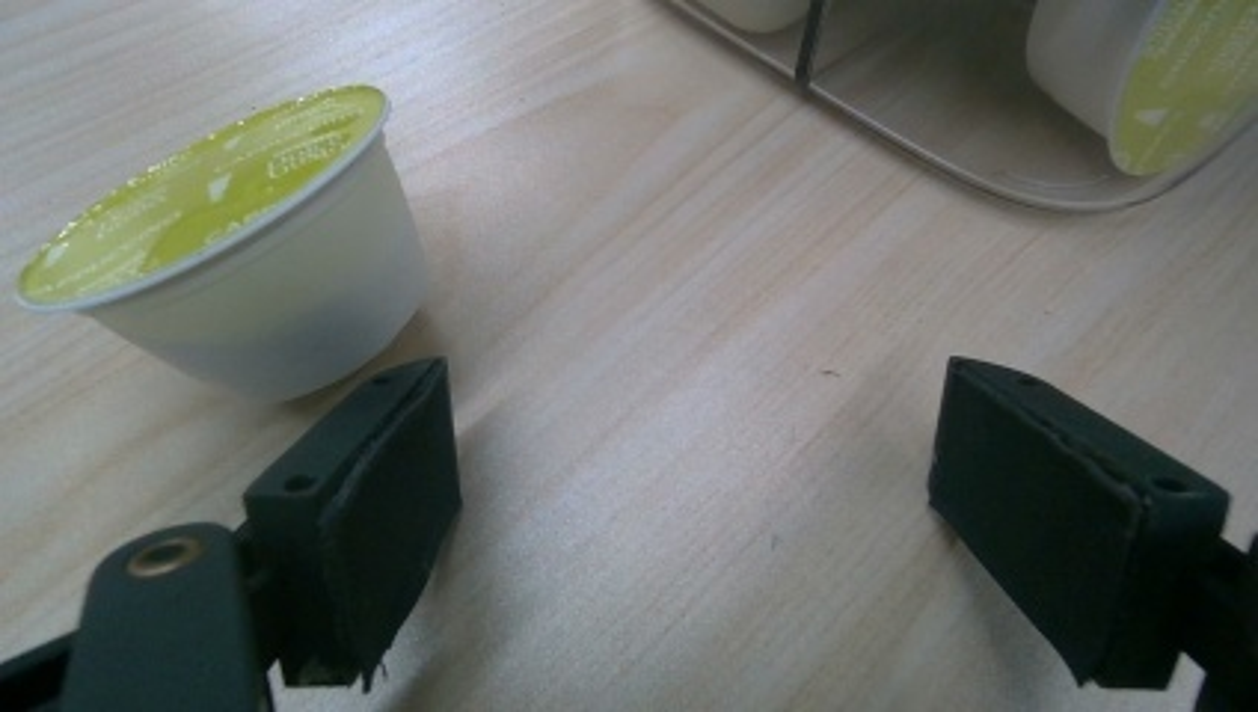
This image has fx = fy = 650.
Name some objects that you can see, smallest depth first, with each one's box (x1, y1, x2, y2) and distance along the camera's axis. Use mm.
1. white plastic cup: [18, 86, 427, 400], 89 mm
2. white plastic cup: [1027, 0, 1258, 175], 112 mm

